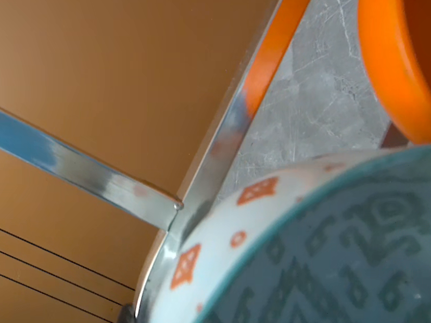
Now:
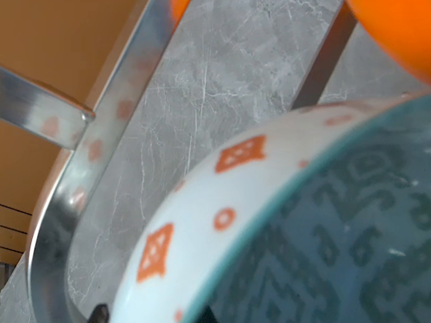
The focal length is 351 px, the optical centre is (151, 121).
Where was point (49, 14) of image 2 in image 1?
[150, 105]
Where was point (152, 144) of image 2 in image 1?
hidden
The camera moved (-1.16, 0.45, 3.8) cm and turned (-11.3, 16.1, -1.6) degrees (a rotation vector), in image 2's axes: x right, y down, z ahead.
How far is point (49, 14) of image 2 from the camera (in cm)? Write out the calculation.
Same point in image 1: (150, 105)
Lens distortion: small, but non-square pixels can throw off triangulation
Estimated depth ~ 48.9 cm
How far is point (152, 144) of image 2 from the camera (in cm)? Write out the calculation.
Same point in image 1: hidden, so can't triangulate
Estimated depth ~ 36.3 cm
